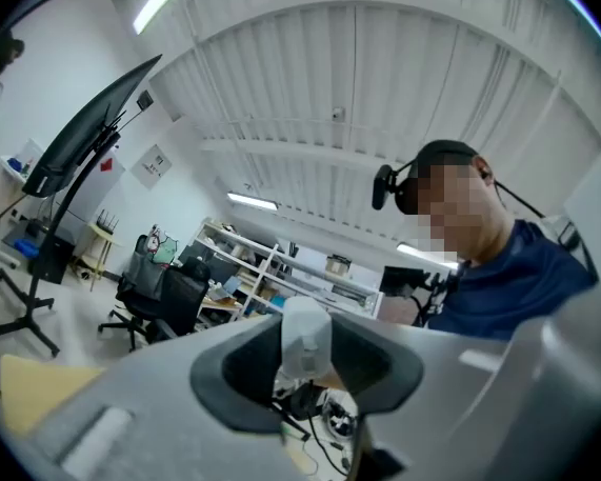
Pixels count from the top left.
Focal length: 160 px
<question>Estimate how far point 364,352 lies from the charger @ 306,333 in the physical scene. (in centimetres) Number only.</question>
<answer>4</answer>
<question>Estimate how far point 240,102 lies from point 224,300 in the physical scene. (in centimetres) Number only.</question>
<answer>269</answer>
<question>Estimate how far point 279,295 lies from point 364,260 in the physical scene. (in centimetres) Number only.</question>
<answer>175</answer>
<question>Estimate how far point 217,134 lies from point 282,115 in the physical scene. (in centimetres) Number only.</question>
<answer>138</answer>
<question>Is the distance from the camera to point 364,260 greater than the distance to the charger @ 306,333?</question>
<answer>Yep.</answer>
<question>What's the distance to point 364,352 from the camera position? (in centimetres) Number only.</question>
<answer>6</answer>
